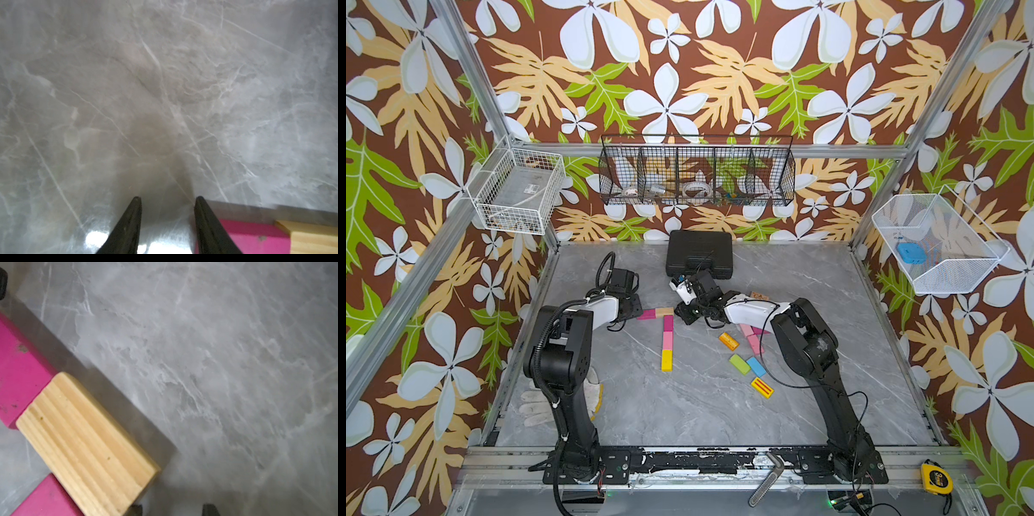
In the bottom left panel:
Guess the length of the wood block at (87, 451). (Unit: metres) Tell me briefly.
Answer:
The real-world length of the wood block at (87, 451) comes to approximately 0.059 m.
